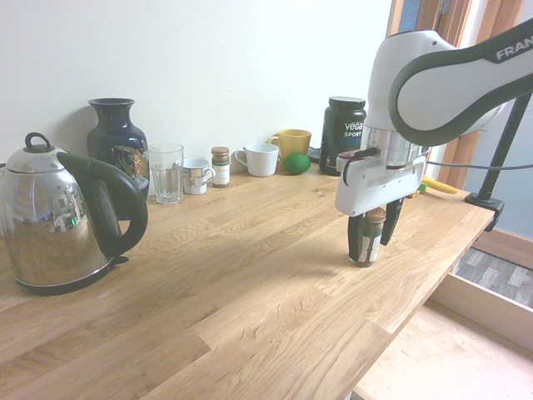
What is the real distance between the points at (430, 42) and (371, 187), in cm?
20.6
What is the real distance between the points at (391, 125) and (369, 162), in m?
0.061
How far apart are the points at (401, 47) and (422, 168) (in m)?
0.222
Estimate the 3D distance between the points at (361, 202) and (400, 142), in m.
0.104
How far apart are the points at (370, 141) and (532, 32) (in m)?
0.230
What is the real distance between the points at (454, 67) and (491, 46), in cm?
3.3
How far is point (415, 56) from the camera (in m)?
0.429
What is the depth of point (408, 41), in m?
0.427
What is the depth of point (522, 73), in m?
0.296
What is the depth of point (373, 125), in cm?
48.3
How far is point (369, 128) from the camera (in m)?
0.492
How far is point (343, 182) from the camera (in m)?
0.483
